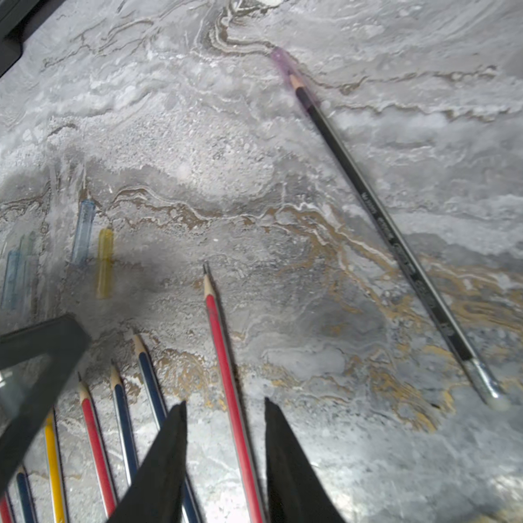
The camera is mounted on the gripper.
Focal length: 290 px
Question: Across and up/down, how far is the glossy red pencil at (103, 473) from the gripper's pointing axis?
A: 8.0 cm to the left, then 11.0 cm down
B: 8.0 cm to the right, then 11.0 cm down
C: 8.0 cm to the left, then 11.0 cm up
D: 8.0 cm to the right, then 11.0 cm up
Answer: A

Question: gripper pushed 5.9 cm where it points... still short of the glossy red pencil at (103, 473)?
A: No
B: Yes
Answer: A

